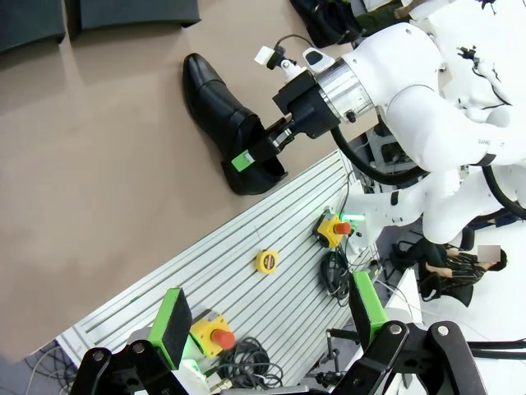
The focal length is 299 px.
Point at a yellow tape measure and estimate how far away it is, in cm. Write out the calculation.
Position in the image: (264, 261)
Edges: (264, 273), (266, 250)
Size in pixels = √((266 − 264)² + (273 − 250)²) = 23 px
Real size ≈ 5.9 cm
Distance = focal length × real size ÷ size in pixels = 299 × 5.9 ÷ 23 = 76.7 cm
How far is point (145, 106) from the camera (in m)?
0.441
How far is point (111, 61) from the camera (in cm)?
40.0
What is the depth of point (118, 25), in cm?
35.2
